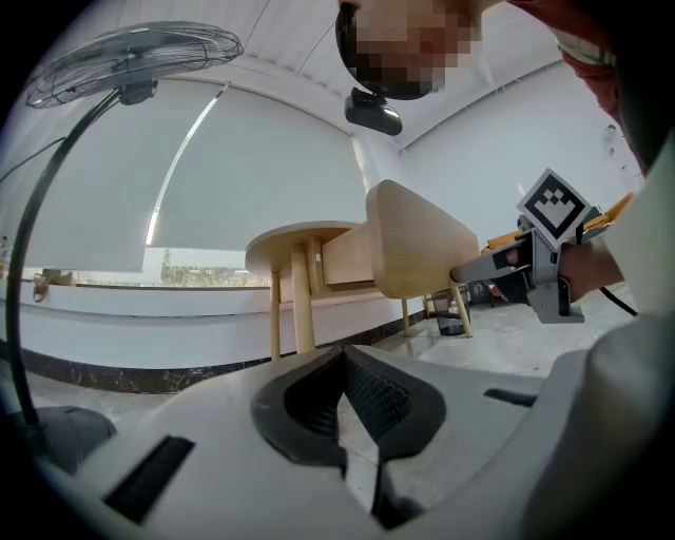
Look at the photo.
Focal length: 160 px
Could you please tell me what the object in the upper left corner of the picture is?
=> It is a fan with a round wire cage on a tall black stand.
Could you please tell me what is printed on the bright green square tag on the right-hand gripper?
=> The tag is black and white, not green; it shows a blocky pattern.
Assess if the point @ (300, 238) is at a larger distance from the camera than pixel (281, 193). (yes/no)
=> no
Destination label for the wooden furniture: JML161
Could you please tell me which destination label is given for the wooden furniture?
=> JML161
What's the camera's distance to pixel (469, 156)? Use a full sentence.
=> Pixel (469, 156) sits 180.6 cm from the camera.
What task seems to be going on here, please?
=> A person appears to be using hand-held grippers to handle or move a piece of light wooden furniture.
